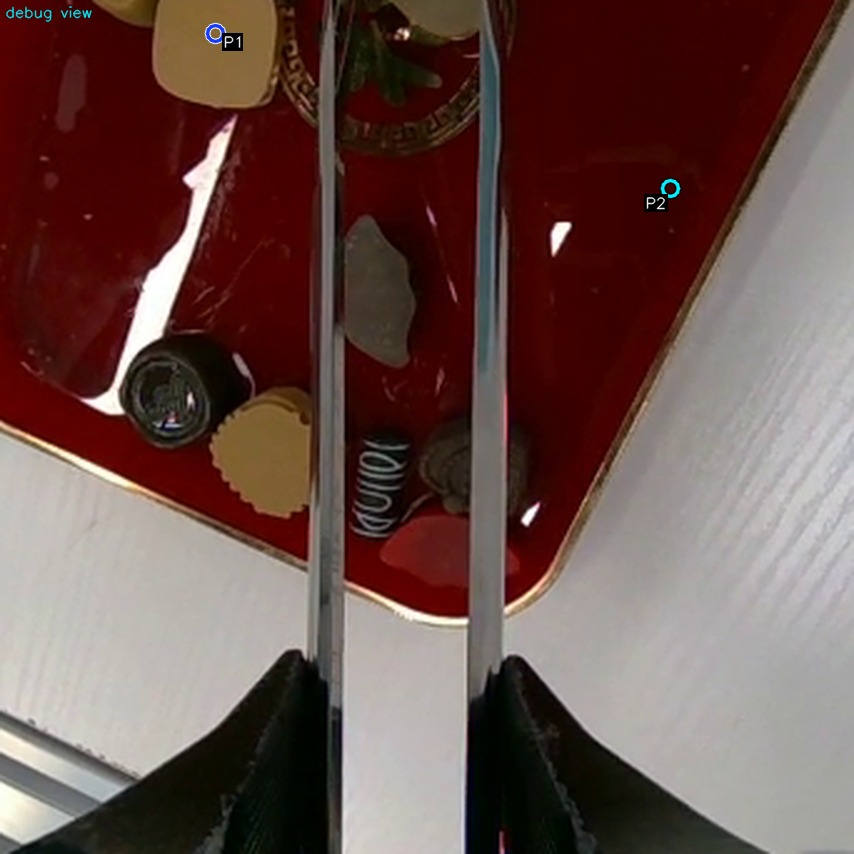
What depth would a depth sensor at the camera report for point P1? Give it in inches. 8.1
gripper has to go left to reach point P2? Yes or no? No.
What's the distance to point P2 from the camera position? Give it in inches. 8.3
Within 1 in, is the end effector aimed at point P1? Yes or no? No.
